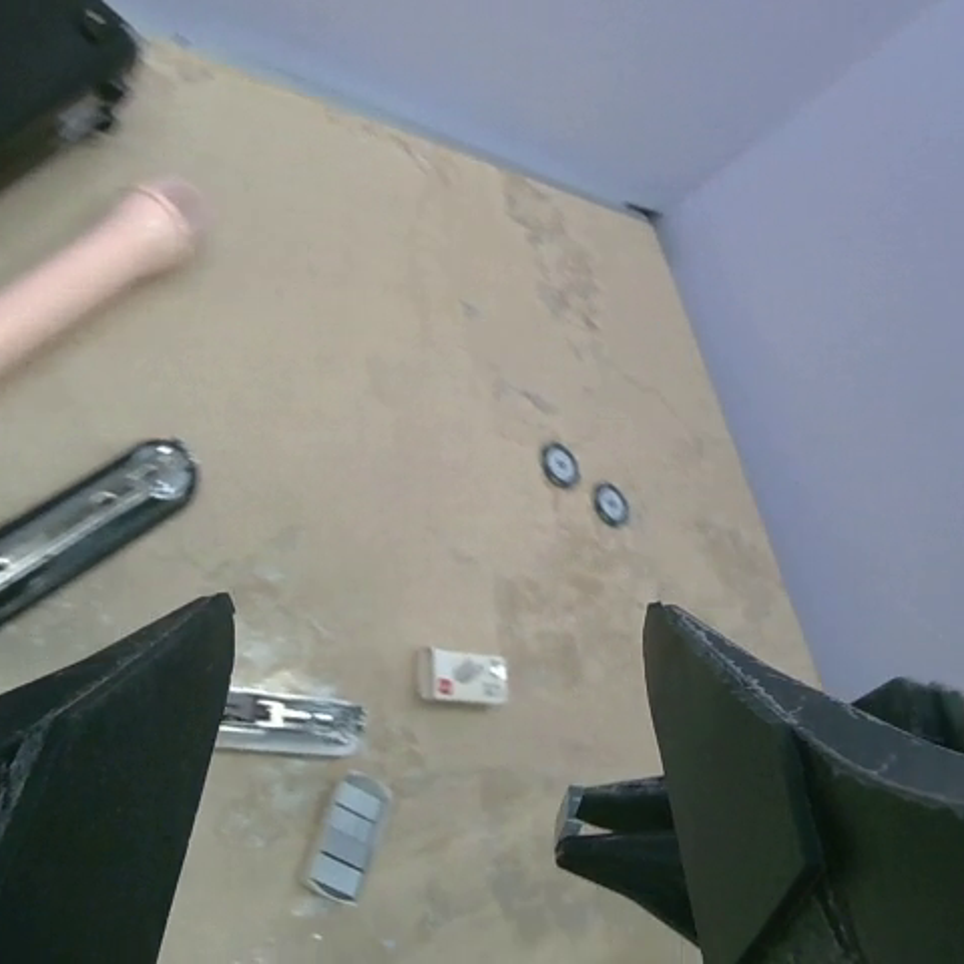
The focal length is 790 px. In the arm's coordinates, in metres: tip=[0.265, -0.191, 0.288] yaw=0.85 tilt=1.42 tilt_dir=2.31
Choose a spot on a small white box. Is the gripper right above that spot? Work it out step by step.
Small white box: at (452, 677)
Spot straight below the gripper: (69, 804)
Error right in the picture ≈ 0.190 m
Error up in the picture ≈ 0.088 m
Picture right, in the arm's axes = (cos(yaw), sin(yaw)) = (cos(0.85), sin(0.85)) = (0.660, 0.751)
Picture up, in the arm's axes = (-sin(yaw), cos(yaw)) = (-0.751, 0.660)
Move = error right · picture right + error up · picture up = 0.190 · (0.660, 0.751) + 0.088 · (-0.751, 0.660) = (0.059, 0.201) m
Goal = tip + move = (0.265, -0.191) + (0.059, 0.201) = (0.324, 0.010) m
Distance to move = √(0.059² + 0.201²) = 0.209 m
Lined up (within 0.02 m)? 0.209 ≥ 0.02, so no
